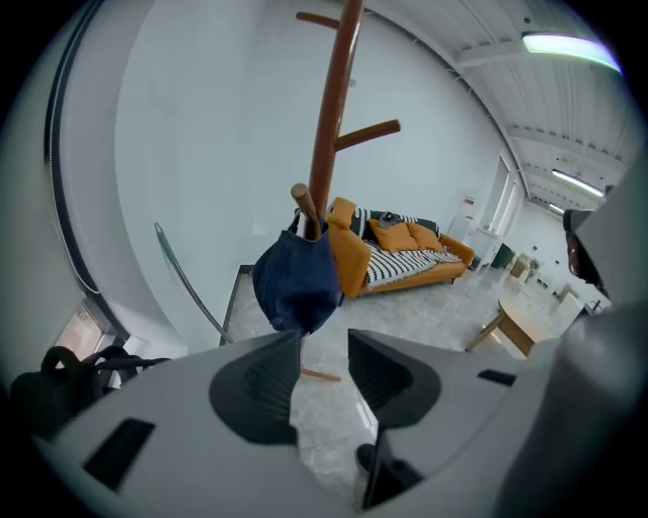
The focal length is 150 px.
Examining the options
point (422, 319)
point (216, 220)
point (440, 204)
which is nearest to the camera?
point (216, 220)

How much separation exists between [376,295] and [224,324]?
3.793 feet

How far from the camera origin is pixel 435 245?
1.46 meters

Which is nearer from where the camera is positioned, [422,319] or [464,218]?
[422,319]

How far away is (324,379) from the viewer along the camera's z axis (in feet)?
2.17

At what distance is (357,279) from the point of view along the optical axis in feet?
3.36

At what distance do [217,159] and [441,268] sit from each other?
186.9 cm

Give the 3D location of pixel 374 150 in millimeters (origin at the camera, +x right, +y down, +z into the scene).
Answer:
(406, -913, 1082)

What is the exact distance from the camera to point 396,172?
4.061 feet

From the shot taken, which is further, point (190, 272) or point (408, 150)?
point (408, 150)

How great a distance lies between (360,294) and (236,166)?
1346 millimetres

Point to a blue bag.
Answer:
(296, 282)

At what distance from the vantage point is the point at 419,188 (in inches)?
54.91

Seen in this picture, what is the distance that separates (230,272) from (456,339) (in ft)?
6.09

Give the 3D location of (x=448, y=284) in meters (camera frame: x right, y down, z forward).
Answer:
(1.505, 0.311, 1.569)

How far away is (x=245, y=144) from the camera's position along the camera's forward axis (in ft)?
2.61

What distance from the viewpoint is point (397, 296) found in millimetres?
1285

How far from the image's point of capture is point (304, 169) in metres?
1.01
